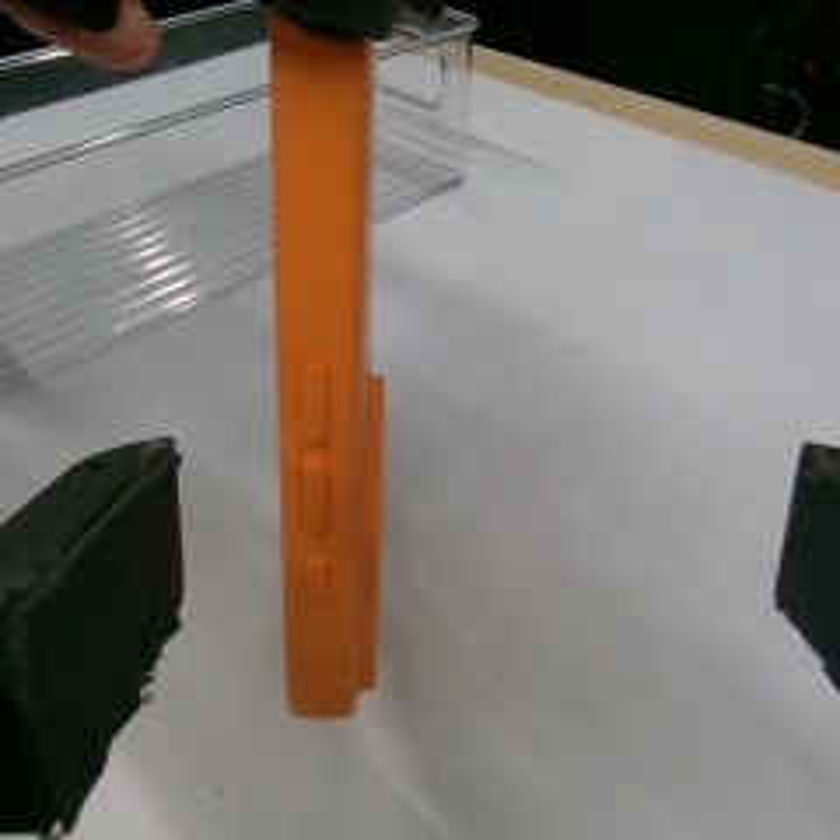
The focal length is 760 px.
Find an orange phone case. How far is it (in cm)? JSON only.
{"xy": [330, 393], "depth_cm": 10.4}
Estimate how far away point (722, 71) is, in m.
1.22
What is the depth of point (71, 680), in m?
0.07
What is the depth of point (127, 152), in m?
0.28
